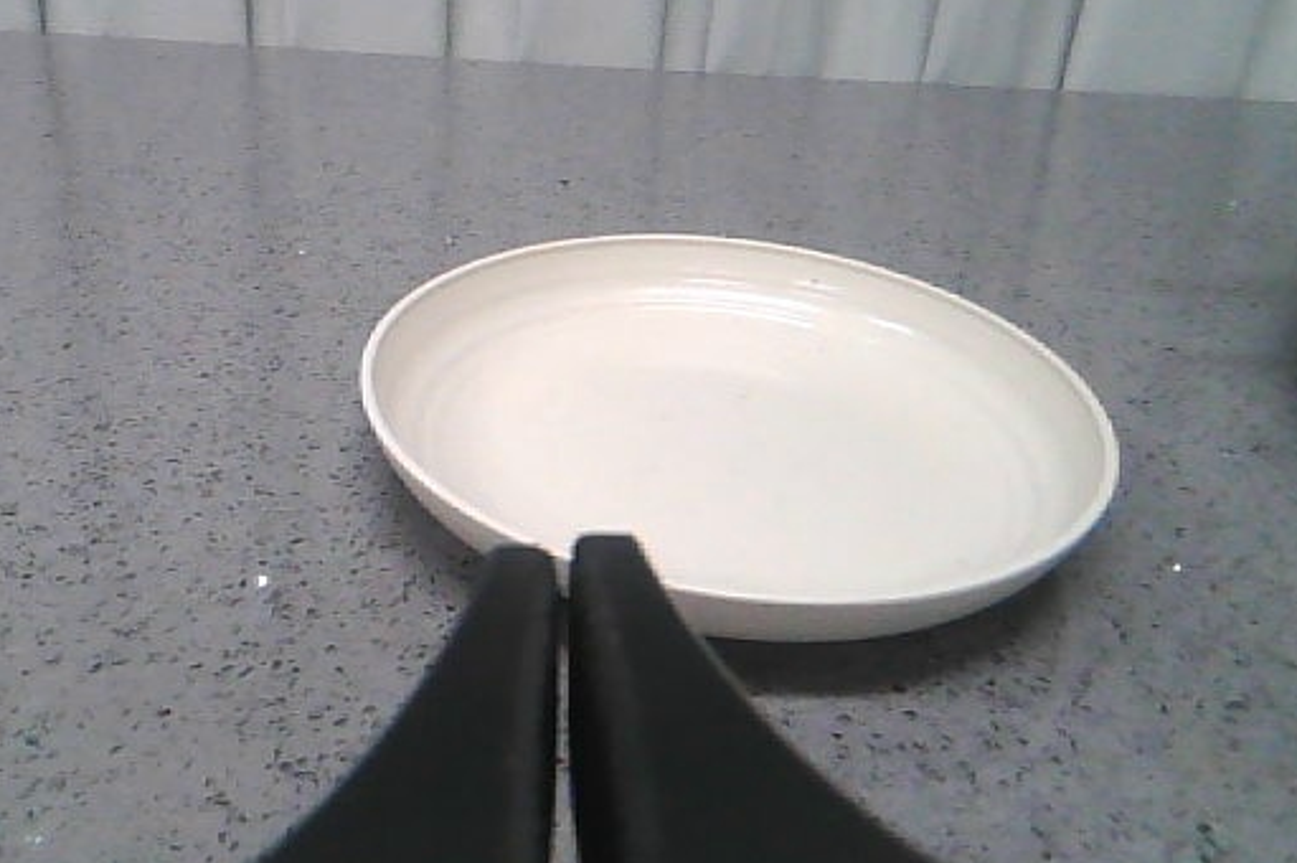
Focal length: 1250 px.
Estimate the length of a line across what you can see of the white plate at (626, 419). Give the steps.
True size: about 18.3 cm
Endpoints: (362, 375), (1108, 500)
Apparent size = sqrt((1108 - 362)^2 + (500 - 375)^2) = 756 px
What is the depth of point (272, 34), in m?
0.766
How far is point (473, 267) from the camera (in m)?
0.394
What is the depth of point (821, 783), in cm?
7.7
